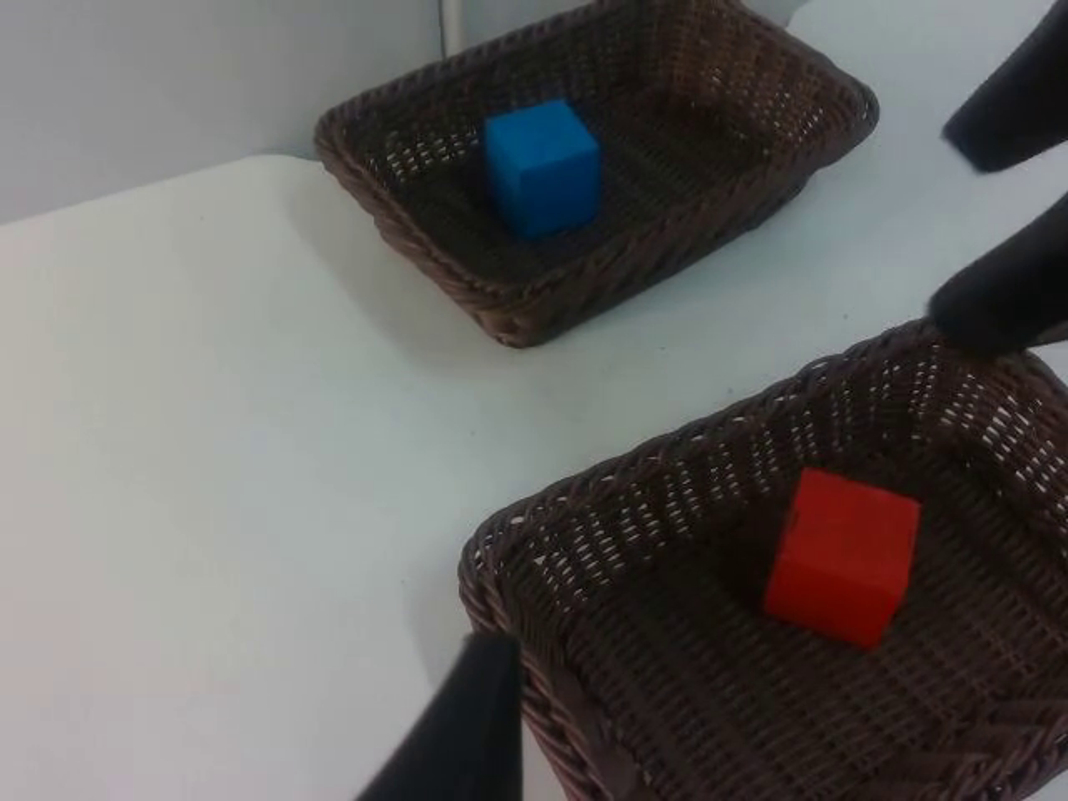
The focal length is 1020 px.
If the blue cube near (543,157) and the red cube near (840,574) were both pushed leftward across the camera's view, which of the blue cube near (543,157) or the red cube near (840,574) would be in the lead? the blue cube
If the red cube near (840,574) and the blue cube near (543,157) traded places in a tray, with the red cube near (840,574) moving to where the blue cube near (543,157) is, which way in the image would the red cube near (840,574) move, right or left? left
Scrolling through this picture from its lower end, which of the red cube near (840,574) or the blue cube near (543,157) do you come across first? the red cube
